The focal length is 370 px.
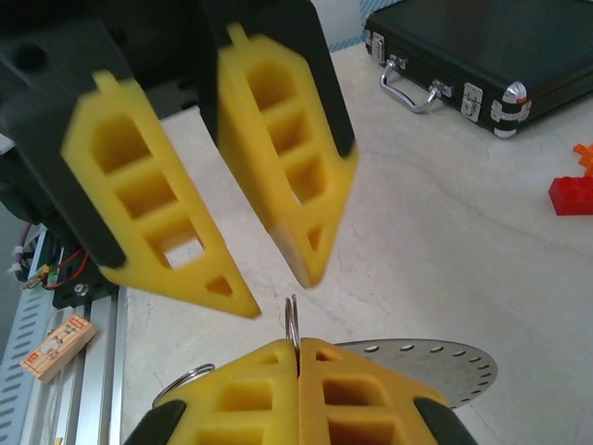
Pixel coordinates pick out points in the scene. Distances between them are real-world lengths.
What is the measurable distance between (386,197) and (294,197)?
1.054 feet

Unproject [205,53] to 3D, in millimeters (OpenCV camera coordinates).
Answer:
(-22, -43, 91)

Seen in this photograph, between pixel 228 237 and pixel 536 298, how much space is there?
293mm

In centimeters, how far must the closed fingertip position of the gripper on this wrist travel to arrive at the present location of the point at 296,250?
2.8

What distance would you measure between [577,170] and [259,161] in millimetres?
408

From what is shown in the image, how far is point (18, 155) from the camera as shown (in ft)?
1.078

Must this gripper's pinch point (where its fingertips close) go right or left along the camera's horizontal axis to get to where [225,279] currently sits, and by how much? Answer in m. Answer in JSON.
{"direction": "left", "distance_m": 0.017}

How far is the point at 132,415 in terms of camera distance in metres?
0.298

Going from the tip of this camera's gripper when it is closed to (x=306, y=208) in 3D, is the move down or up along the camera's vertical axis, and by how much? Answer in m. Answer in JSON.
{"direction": "up", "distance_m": 0.039}

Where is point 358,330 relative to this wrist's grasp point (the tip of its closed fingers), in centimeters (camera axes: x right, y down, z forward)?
(5.4, 5.5, 21.3)

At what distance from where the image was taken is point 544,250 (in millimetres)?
317

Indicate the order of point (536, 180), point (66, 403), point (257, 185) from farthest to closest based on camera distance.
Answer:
point (536, 180), point (66, 403), point (257, 185)

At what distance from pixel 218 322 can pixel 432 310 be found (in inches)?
7.49

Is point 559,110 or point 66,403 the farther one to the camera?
point 559,110

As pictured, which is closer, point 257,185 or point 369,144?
point 257,185

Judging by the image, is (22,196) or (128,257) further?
(22,196)

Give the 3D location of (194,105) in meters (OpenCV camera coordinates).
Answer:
(-0.035, -0.042, 0.129)

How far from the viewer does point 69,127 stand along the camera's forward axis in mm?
71

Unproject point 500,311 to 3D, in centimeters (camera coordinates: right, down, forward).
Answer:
(16.8, 7.1, 29.1)

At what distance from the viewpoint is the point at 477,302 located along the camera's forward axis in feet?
0.982

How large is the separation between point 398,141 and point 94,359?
40.6 cm

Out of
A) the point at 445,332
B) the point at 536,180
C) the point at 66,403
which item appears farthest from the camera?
the point at 536,180

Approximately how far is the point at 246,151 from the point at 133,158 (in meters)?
0.026

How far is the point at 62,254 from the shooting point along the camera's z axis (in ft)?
1.391

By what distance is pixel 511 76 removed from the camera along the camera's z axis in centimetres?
37.9

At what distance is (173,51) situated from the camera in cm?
10.1

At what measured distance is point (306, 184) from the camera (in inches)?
3.90
